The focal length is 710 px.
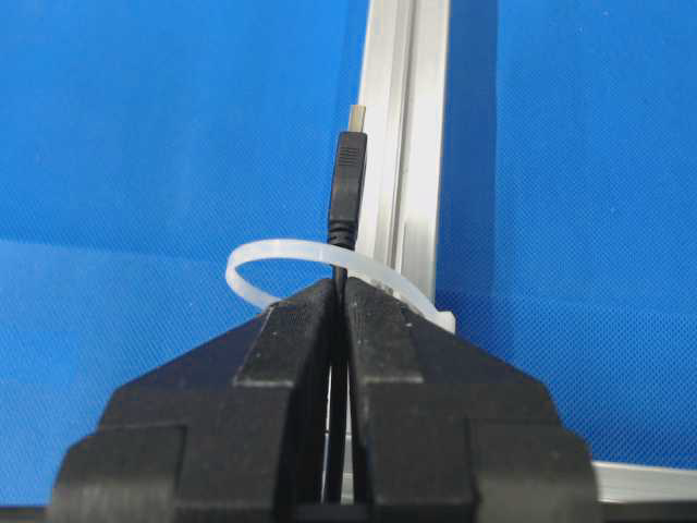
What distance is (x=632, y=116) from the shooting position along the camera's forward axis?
26.9cm

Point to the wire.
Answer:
(346,196)

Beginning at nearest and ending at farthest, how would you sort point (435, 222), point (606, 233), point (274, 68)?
point (435, 222), point (606, 233), point (274, 68)

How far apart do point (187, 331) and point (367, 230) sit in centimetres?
6.9

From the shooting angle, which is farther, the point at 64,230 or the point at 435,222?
the point at 64,230

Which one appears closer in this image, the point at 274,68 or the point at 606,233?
the point at 606,233

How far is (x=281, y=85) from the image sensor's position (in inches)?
10.88

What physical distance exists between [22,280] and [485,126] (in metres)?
0.175

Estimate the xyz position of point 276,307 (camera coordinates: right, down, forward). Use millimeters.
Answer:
(-12, 7, 128)

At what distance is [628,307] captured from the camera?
0.776 ft

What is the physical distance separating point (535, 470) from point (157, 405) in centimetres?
4.4

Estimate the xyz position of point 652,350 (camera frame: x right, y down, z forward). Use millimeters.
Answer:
(101, 26, 230)

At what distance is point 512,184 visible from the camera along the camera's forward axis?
25.7 cm

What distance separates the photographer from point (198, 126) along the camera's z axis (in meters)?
0.268

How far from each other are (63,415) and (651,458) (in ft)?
0.598

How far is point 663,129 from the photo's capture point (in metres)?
0.266

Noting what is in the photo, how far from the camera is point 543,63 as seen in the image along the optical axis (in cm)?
28.0

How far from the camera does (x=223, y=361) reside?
10.1 centimetres
